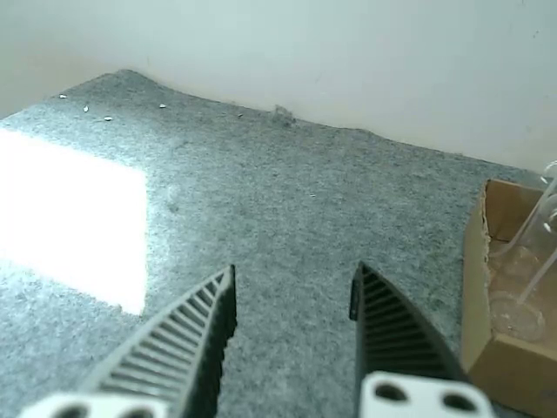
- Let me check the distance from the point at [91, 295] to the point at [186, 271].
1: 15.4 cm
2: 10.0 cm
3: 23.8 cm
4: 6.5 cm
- 4
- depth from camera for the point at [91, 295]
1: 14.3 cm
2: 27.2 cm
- 2
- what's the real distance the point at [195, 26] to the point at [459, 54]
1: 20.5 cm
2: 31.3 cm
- 2
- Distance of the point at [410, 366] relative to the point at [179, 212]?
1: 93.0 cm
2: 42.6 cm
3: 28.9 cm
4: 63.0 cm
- 3
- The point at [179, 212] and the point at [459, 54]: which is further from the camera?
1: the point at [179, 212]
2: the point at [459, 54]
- 2
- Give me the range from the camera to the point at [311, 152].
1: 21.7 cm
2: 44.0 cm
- 2
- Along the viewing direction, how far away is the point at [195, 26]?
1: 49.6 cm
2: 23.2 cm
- 1
